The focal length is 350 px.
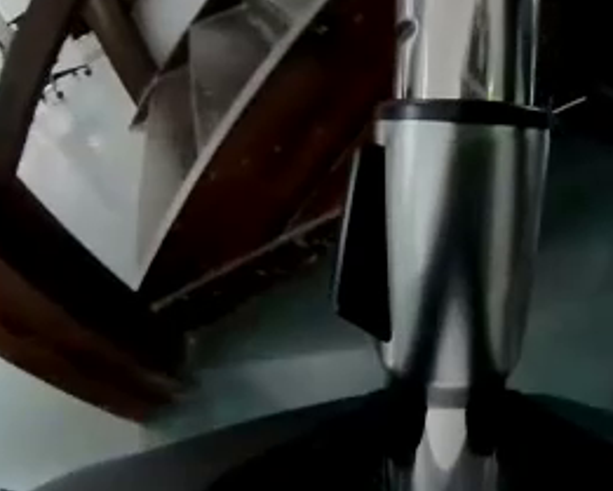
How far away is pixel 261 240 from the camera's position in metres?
0.711

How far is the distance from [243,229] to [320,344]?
9.90 inches

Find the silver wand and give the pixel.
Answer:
(463, 88)

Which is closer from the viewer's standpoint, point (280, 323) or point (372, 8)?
point (372, 8)

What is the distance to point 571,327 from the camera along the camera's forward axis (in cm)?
48.4

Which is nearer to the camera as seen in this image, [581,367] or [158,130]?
[581,367]

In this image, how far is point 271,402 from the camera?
2.075ft

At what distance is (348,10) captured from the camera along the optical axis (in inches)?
18.10

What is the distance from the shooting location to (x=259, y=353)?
0.701 m

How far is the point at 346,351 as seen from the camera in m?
0.633

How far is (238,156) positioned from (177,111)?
0.719m

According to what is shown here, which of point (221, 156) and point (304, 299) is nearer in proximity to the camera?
point (221, 156)

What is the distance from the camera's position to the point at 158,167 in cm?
96.5

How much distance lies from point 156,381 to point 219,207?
1.062ft

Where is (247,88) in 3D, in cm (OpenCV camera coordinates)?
(-9.9, -23.7, 53.9)

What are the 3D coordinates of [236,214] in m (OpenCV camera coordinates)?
(-0.124, -0.053, 0.654)

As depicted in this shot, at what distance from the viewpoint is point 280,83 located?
0.518m

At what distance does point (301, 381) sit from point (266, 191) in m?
0.338
